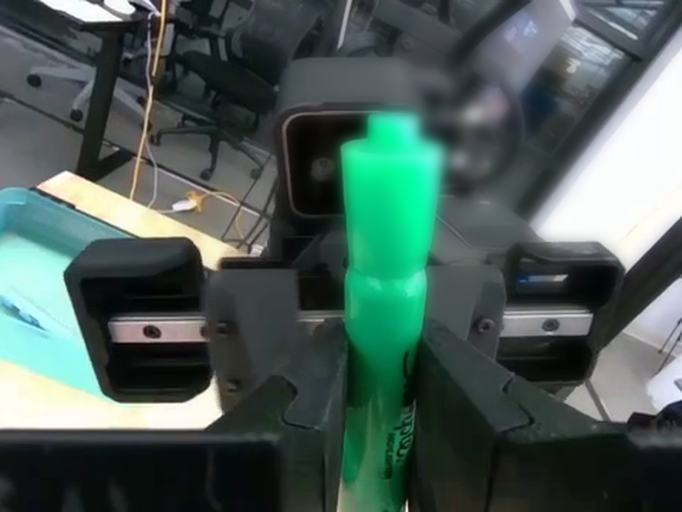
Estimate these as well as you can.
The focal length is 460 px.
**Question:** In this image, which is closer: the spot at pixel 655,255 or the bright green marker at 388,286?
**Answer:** the bright green marker at 388,286

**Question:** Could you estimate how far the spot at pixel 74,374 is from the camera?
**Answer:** about 439 mm

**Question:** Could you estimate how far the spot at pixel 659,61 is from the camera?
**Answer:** about 2757 mm

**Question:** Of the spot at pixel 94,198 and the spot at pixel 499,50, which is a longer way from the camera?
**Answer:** the spot at pixel 499,50

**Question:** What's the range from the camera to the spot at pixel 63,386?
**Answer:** about 446 mm

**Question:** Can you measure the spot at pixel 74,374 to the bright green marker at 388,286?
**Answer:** about 458 mm

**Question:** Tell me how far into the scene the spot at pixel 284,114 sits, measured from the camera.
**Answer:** about 143 mm

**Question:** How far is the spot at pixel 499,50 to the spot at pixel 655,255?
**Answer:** about 709 mm

